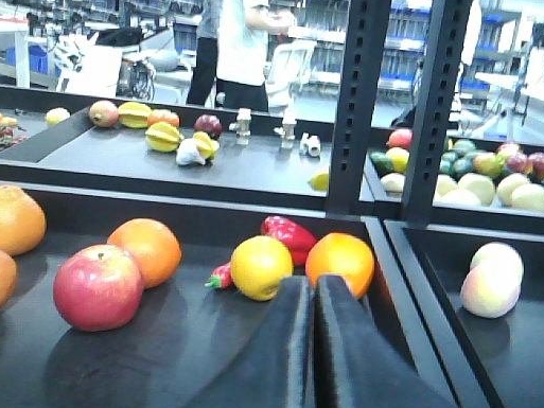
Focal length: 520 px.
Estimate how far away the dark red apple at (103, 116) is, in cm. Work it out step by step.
Actual size ≈ 7.3 cm
Edges: (103, 100), (103, 126)
Apparent size = 126 − 100 = 26 px
Depth = focal length × actual size ÷ apparent size = 520 × 7.3 ÷ 26 = 146.0 cm
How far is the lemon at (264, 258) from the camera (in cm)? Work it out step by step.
Actual size ≈ 8.1 cm
Edges: (241, 290), (278, 240)
Apparent size = √((278 − 241)² + (290 − 240)²) = 62 px
Depth = focal length × actual size ÷ apparent size = 520 × 8.1 ÷ 62 = 67.9 cm
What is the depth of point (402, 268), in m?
0.703
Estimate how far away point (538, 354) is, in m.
0.655
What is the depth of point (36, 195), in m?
0.818
